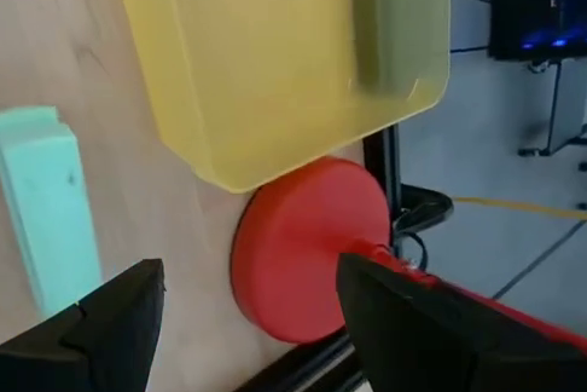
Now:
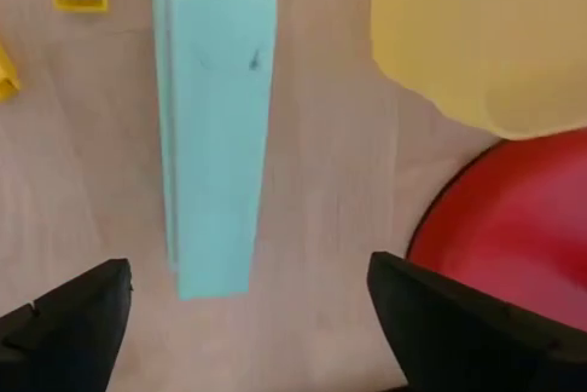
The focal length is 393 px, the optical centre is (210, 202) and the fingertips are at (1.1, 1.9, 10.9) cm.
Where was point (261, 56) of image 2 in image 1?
[74, 175]
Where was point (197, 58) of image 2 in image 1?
[29, 187]
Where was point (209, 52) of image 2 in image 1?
[37, 181]
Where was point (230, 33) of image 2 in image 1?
[49, 166]
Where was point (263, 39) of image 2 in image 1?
[73, 165]
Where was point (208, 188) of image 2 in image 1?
[59, 266]
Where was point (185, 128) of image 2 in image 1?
[32, 232]
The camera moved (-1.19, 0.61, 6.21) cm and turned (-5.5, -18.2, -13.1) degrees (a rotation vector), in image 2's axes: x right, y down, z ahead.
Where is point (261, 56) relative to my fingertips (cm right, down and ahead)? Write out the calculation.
Same point in image 1: (74, 175)
Lens distortion: small
Without the rotation = (74, 175) rotated by (5.5, 18.2, 13.1) degrees = (215, 124)
Parallax in y = 124 - 56 = 68 px
Pixels from centre = 124 - 202 = -78 px
Depth = (focal length * move down - pixels from centre * move ahead) / parallax = (393 * 0.61 - (-78) * 6.21) / 68 = (239.73 - (-484.38)) / 68 = 724.11 / 68 = 10.6 cm
Right of the camera = (x - centre x) * depth / focal length = (261 - 210) * 10.6 / 393 = 1.4 cm
Down from the camera = (y - centre y) * depth / focal length = (56 - 202) * 10.6 / 393 = -3.9 cm
From the fingertips = (right, down, depth) - fingertips = (1.4, -3.9, 10.6) - (1.1, 1.9, 10.9) = (0.3, -5.8, -0.3) cm
Between the fingers? no
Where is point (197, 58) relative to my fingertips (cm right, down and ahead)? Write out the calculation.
Same point in image 1: (29, 187)
Lens distortion: small
Without the rotation = (29, 187) rotated by (5.5, 18.2, 13.1) degrees = (174, 128)
Parallax in y = 128 - 58 = 70 px
Pixels from centre = 128 - 202 = -74 px
Depth = (focal length * move down - pixels from centre * move ahead) / parallax = (393 * 0.61 - (-74) * 6.21) / 70 = (239.73 - (-459.54)) / 70 = 699.27 / 70 = 10.0 cm
Right of the camera = (x - centre x) * depth / focal length = (197 - 210) * 10.0 / 393 = -0.3 cm
Down from the camera = (y - centre y) * depth / focal length = (58 - 202) * 10.0 / 393 = -3.7 cm
From the fingertips = (right, down, depth) - fingertips = (-0.3, -3.7, 10.0) - (1.1, 1.9, 10.9) = (-1.4, -5.6, -0.9) cm
Between the fingers? no
